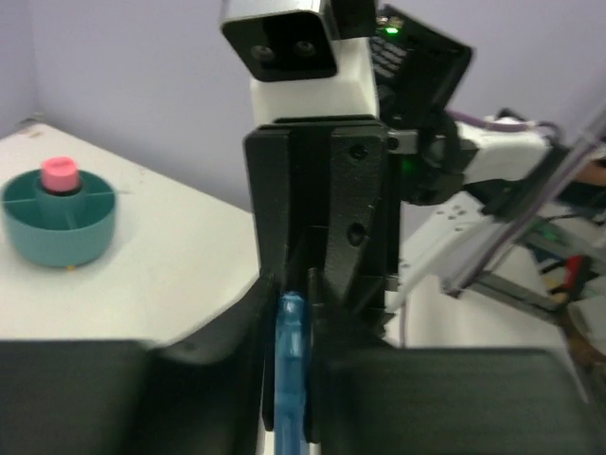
In this picture, how far from the camera is the spot at pixel (332,209), in cm? Number only.
15.3

Is the spot at pixel (397,98) farther from the camera than the spot at pixel (455,208)? True or false?
false

the depth at the spot at pixel (290,388), in cm? Number only.
12.2

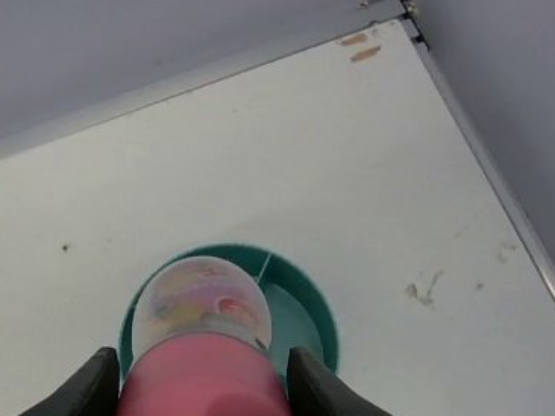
In this picture, how far from the camera is the spot at pixel (21,275), in cm? Number only.
50.1

the depth at the spot at pixel (167,258), in cm? Number only.
51.1

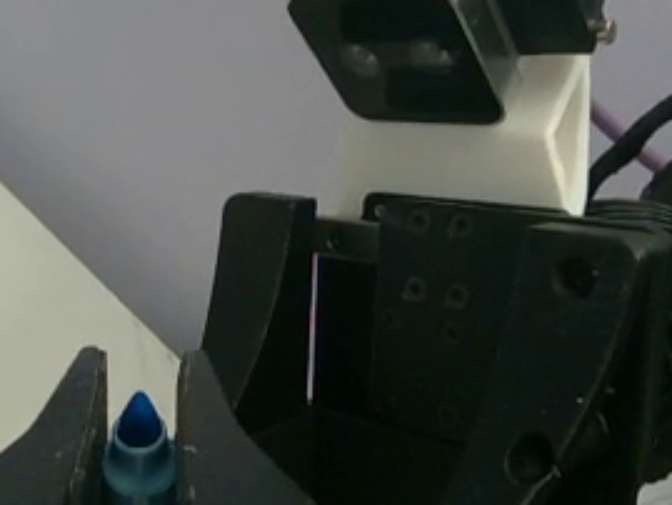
In this picture, how far from the camera is the spot at pixel (465,201), in cm? Number only.
21.7

the depth at the spot at pixel (3,471), in cm? Number only.
9.4

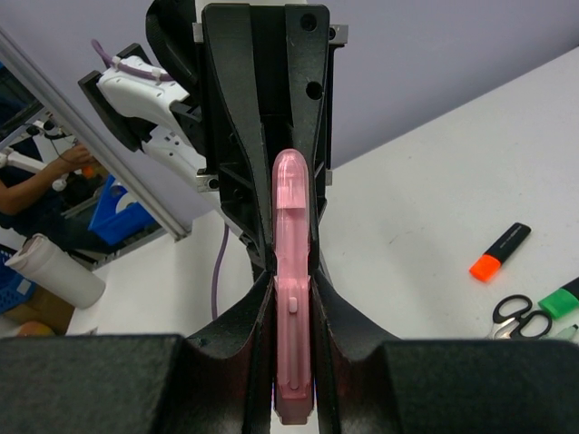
In this picture, how far from the camera is the spot at pixel (150,286), in cm? Number only.
78.5

the depth at the spot at pixel (273,379), in cm? Number only.
11.1

